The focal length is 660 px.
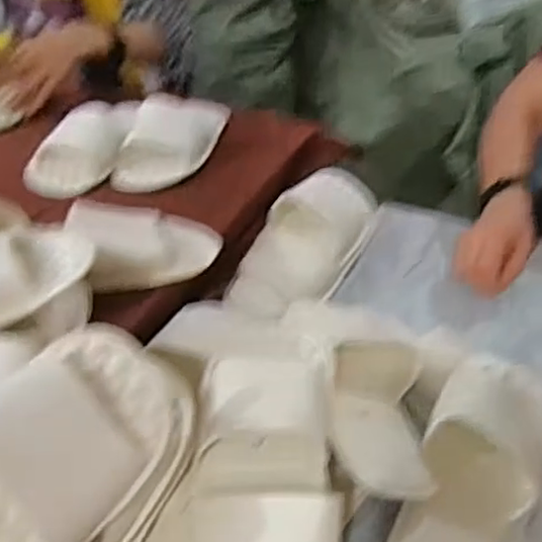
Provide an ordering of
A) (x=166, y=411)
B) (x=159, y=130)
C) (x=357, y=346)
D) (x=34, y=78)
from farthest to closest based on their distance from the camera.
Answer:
(x=34, y=78)
(x=159, y=130)
(x=357, y=346)
(x=166, y=411)

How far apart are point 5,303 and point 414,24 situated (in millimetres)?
2032

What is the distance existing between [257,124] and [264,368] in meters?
0.539

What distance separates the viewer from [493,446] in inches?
21.58

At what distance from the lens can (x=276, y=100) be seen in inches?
98.98

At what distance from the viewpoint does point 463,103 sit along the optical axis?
2.062 metres

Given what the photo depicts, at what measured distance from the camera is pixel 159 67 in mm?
1179

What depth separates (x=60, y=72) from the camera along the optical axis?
102.3 cm

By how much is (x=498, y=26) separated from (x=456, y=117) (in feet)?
1.292

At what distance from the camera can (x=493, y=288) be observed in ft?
2.632

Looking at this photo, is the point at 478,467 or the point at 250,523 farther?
the point at 478,467

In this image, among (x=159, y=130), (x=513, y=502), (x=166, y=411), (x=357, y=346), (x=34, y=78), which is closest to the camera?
(x=166, y=411)

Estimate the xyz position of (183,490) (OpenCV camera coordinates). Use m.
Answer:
(-0.067, 0.169, 0.478)

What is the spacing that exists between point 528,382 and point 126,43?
0.827m

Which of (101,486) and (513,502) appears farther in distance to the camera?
(513,502)

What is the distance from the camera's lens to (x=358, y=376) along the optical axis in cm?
61.9

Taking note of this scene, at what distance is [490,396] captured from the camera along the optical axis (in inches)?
23.71

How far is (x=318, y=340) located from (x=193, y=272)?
0.477 ft

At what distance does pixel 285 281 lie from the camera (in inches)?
30.95

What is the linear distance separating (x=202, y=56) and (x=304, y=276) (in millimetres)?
1691

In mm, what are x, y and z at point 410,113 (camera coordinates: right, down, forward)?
(389, -416, 1989)

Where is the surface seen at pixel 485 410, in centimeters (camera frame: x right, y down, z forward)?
(19.5, 12.8, 58.7)

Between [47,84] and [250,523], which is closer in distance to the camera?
[250,523]
